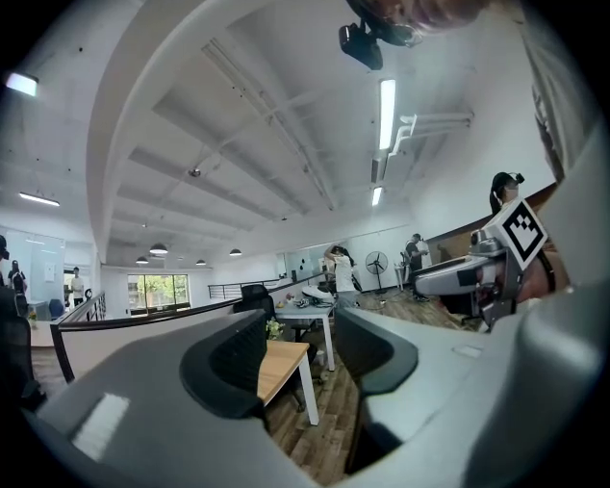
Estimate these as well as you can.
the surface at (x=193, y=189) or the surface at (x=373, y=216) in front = surface at (x=193, y=189)
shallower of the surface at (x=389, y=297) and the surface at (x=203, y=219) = surface at (x=389, y=297)
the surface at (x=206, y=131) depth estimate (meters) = 1.9
